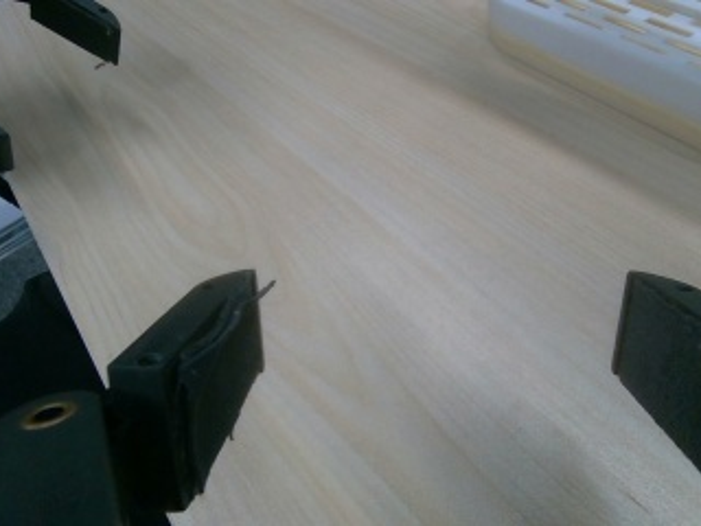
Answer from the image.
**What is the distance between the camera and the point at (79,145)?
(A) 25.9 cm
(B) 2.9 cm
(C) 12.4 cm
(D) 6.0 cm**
(A)

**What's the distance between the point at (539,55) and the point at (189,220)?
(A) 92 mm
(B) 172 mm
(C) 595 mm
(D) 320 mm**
(B)

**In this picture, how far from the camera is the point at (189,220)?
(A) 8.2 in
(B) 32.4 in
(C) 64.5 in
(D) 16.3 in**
(A)

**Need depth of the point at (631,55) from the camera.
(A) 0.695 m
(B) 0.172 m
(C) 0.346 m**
(B)

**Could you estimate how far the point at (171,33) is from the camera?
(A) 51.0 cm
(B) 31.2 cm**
(B)

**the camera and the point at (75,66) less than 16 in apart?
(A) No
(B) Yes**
(B)

